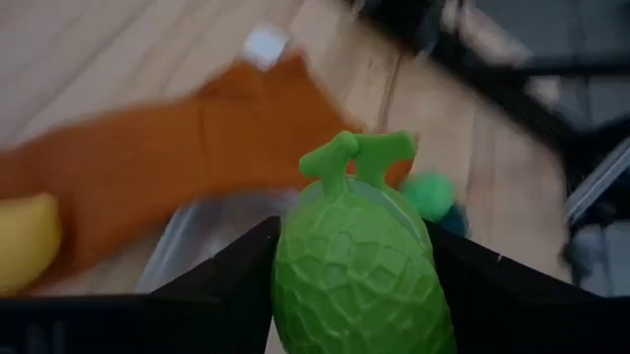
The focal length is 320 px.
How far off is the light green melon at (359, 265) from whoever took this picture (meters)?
Along the camera's viewing axis, the light green melon at (359, 265) is 0.071m out.
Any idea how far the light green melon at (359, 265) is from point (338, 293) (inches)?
The estimated distance from point (338, 293) to the light green melon at (359, 265) is 0.3in.
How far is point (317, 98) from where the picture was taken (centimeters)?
Point (317, 98) has a depth from the camera of 33.1cm.
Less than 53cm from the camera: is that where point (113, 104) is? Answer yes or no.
Yes
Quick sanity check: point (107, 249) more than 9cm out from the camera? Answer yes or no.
Yes
